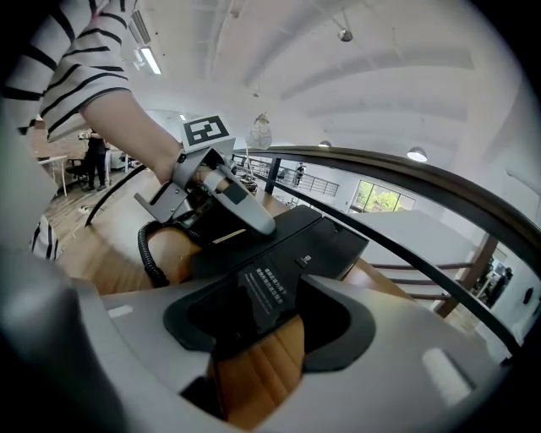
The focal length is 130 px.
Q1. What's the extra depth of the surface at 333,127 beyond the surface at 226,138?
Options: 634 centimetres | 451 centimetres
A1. 451 centimetres

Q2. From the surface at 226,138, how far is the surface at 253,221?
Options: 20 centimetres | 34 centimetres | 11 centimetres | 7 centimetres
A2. 11 centimetres

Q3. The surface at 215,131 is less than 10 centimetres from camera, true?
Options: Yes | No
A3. No

